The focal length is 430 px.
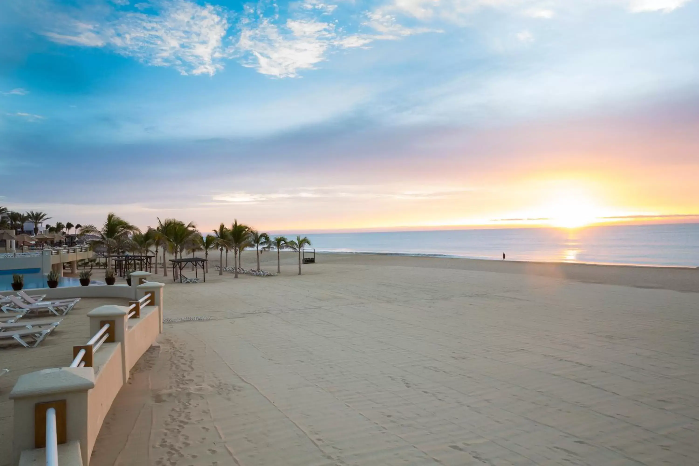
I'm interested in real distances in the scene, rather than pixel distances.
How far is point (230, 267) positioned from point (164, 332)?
1403 inches

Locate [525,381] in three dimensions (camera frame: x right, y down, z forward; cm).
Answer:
(288, 242, 693)

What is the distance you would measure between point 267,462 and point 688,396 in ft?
20.2

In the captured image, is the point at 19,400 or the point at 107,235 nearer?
the point at 19,400

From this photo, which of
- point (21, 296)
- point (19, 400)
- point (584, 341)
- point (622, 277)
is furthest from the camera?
point (622, 277)

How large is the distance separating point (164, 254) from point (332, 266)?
14686mm

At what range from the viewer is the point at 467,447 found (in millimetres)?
4738

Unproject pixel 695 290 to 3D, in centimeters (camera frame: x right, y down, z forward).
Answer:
(1532, 255, 1884)

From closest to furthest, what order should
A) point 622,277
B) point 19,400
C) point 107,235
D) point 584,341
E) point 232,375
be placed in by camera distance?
point 19,400
point 232,375
point 584,341
point 622,277
point 107,235

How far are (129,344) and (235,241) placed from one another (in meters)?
27.8

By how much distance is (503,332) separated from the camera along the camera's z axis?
10.7 metres

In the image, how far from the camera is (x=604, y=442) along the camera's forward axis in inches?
193

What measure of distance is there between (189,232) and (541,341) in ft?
94.8

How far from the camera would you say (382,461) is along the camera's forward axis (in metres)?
4.41

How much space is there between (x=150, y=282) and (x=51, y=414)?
6810 mm

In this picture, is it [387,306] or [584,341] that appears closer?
[584,341]

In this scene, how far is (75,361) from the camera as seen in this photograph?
410 centimetres

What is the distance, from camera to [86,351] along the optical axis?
4504mm

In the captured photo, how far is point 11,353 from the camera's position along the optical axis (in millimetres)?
8133

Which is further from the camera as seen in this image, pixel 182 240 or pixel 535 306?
pixel 182 240

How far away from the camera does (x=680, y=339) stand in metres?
9.87

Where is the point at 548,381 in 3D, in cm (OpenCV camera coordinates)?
(324, 242, 694)

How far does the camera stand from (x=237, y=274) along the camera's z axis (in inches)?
1244
